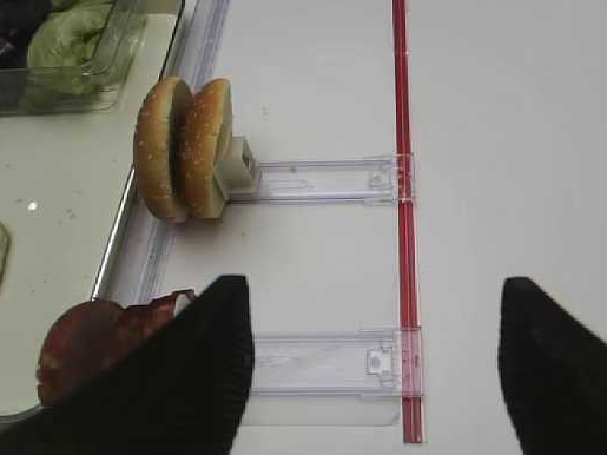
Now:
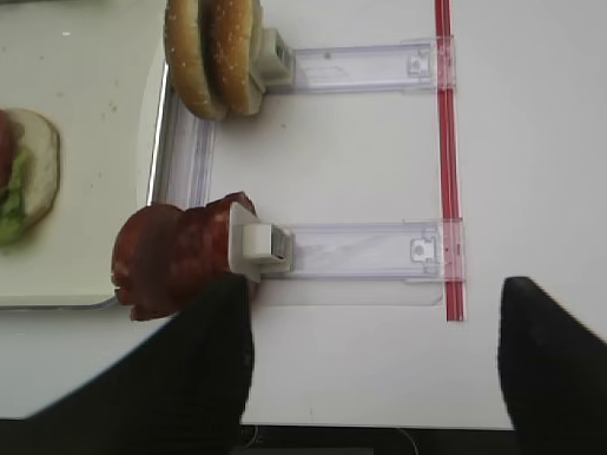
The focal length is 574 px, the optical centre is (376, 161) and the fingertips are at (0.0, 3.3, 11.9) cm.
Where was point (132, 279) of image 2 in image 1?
[60, 373]
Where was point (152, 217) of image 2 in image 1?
[93, 312]
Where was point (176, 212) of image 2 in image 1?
[118, 310]
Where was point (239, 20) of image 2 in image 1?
[209, 119]
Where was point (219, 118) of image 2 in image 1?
[179, 220]
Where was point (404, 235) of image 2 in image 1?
[361, 345]
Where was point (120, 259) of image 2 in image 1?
[50, 352]
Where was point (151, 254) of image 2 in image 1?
[85, 346]
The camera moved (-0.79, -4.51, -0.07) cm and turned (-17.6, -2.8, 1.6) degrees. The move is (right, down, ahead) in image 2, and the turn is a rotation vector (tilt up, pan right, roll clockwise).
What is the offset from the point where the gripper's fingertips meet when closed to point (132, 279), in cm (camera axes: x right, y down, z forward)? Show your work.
Match in image 1: (60, 373)
Lens distortion: small
With the camera's turn undone = (60, 373) rotated by (17.6, 2.8, -1.6) degrees = (117, 193)
Disparity in y = 193 - 279 = -86 px
Pixels from centre = 193 - 161 = 32 px
Depth = (focal length × move down - pixels from centre × move ahead) / disparity = (574 × (-4.51) - 32 × (-0.07)) / (-86) = (-2588.74 - (-2.24)) / (-86) = -2586.5 / (-86) = 30.1 cm
Right of the camera = (x - centre x) × depth / focal length = (132 - 376) × 30.1 / 574 = -12.8 cm
Down from the camera = (y - centre y) × depth / focal length = (279 - 161) × 30.1 / 574 = 6.2 cm
From the fingertips = (right, down, depth) - fingertips = (-12.8, 6.2, 30.1) - (0.0, 3.3, 11.9) = (-12.8, 2.9, 18.2) cm
Between the fingers? no
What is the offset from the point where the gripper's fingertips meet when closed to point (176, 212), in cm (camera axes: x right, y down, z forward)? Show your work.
Match in image 1: (118, 310)
Lens distortion: small
With the camera's turn undone = (118, 310) rotated by (17.6, 2.8, -1.6) degrees = (160, 136)
Disparity in y = 136 - 212 = -76 px
Pixels from centre = 136 - 161 = -25 px
Depth = (focal length × move down - pixels from centre × move ahead) / disparity = (574 × (-4.51) - (-25) × (-0.07)) / (-76) = (-2588.74 - 1.75) / (-76) = -2590.49 / (-76) = 34.1 cm
Right of the camera = (x - centre x) × depth / focal length = (176 - 376) × 34.1 / 574 = -11.9 cm
Down from the camera = (y - centre y) × depth / focal length = (212 - 161) × 34.1 / 574 = 3.0 cm
From the fingertips = (right, down, depth) - fingertips = (-11.9, 3.0, 34.1) - (0.0, 3.3, 11.9) = (-11.9, -0.3, 22.2) cm
Between the fingers? no
